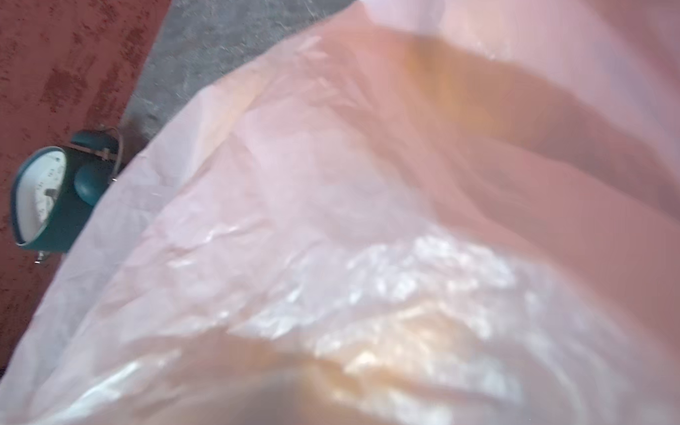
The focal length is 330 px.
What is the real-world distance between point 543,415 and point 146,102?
0.398 m

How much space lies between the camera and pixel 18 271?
42.7cm

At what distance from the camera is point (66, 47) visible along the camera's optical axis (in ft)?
1.205

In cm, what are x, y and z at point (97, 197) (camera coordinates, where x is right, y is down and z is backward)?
(-19.4, -1.4, -30.0)

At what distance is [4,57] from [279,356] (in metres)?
0.416

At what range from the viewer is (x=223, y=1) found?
0.312 meters

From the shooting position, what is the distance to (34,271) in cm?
43.8

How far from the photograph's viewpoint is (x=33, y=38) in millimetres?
348

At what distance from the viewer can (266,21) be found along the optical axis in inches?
10.87

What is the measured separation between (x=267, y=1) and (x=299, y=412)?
29.0 cm

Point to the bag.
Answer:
[426, 193]

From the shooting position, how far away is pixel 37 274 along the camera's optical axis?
0.441 m

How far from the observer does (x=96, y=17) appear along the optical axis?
1.223 ft

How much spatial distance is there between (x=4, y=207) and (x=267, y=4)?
1.114ft

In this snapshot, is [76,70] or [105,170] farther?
[76,70]

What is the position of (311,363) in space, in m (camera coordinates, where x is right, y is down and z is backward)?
(-0.007, 0.038, -0.099)

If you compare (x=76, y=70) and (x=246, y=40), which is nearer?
(x=246, y=40)

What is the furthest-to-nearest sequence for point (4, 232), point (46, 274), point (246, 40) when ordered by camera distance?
point (46, 274)
point (4, 232)
point (246, 40)
